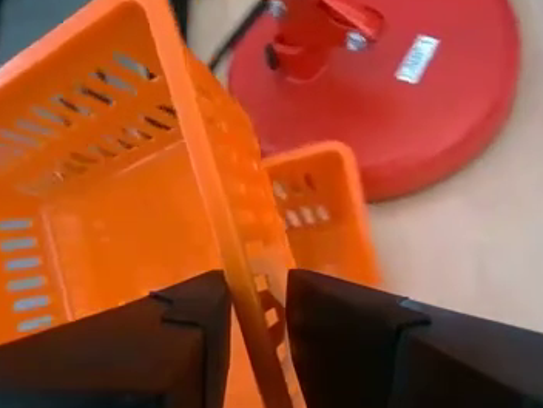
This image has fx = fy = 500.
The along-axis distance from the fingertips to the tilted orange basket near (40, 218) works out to 7.4 cm.
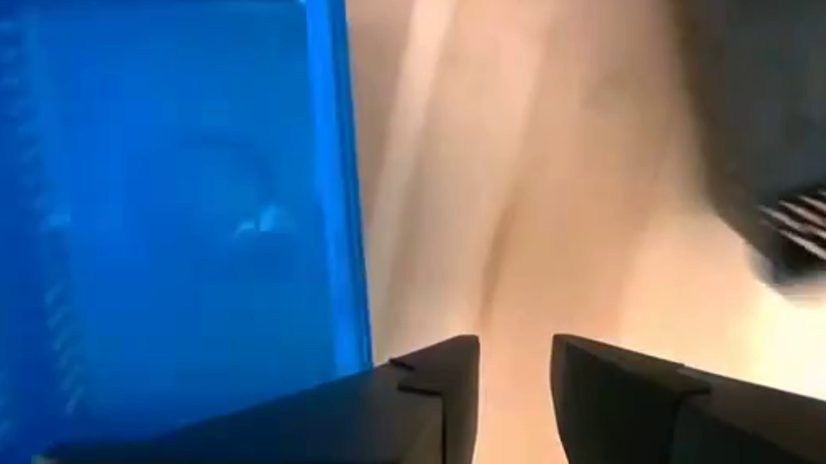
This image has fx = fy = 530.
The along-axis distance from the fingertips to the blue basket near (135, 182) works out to 8.7 cm.
